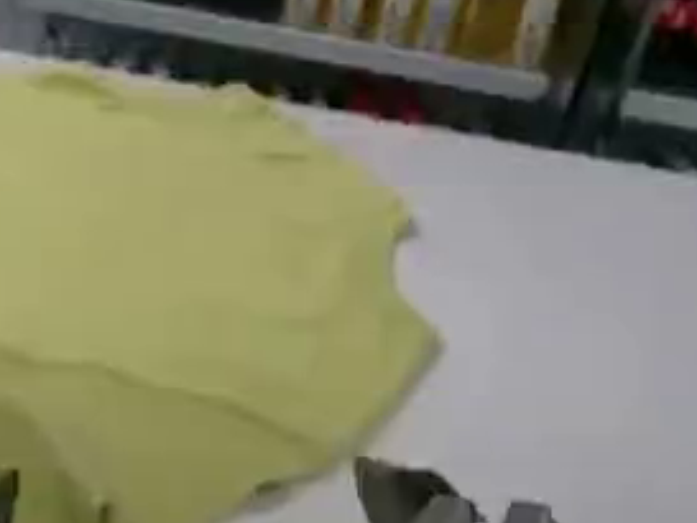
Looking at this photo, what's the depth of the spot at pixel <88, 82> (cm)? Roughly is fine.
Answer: 62 centimetres.
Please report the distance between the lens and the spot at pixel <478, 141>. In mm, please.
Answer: 711 millimetres.
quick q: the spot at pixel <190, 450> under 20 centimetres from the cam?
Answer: Nope.
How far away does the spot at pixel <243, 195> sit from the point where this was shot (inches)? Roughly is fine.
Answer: 20 inches.
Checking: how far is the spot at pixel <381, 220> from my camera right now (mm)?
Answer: 497 millimetres.
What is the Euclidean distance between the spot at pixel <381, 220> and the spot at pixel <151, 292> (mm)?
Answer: 171 millimetres.
